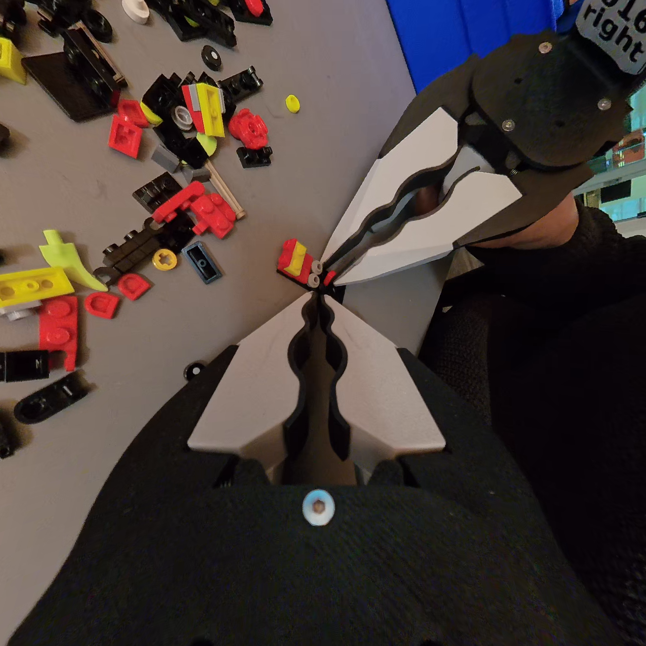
1. Compute the depth of the surface at (107,415) in camera coordinates. Report lengths in cm. Digits only.
8.9
2. Check which of the surface at (98,162) and the surface at (432,263) is farther from the camera.
surface at (432,263)
3. How far is the surface at (362,350) from where the picture was taken in cm? Digits only.
9.5
4. please estimate depth for the surface at (542,484)
Report lengths in cm. Digits only.
15.7
5. The surface at (98,162) to the surface at (432,263), how far in cm? Digits only.
25.5
6. Calculate the distance from the surface at (107,415) to the surface at (351,515). Report lengths in cm. Digits only.
8.6
7. How far does the surface at (546,41) lie from the point of view of this shot in cm? Digits only.
13.3
8. how far away is the surface at (351,515) from the camera in this shot
Report lengths in cm. Digits only.
4.9
